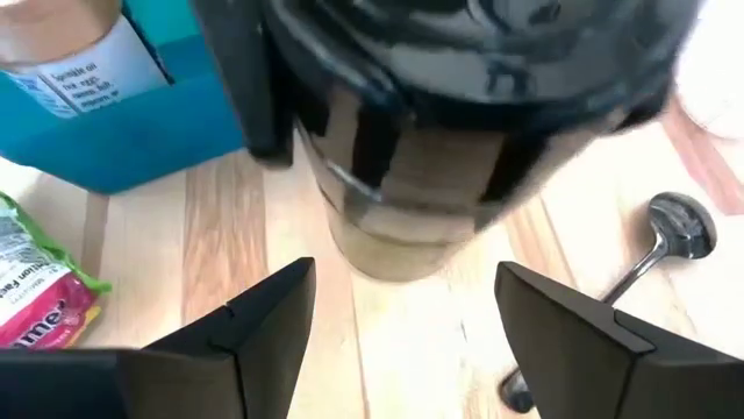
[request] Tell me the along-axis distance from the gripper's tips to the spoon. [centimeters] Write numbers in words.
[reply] Ten centimetres
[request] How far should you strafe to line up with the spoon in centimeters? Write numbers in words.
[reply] Seventeen centimetres to the right
